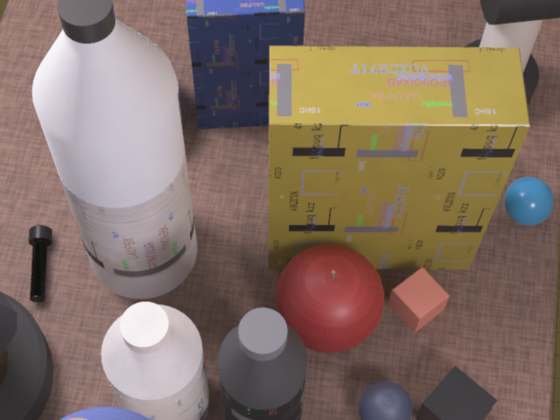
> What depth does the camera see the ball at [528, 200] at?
Around 820mm.
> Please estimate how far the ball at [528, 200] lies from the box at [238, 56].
approx 258mm
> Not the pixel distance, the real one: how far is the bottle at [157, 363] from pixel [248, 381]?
roughly 59mm
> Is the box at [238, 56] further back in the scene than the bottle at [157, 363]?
Yes.
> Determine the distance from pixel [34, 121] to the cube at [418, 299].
Straight line: 368mm.
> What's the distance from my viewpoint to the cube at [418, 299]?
The cube at [418, 299] sits about 785mm away.
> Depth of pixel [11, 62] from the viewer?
About 921mm from the camera.
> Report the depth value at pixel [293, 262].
765mm or so.
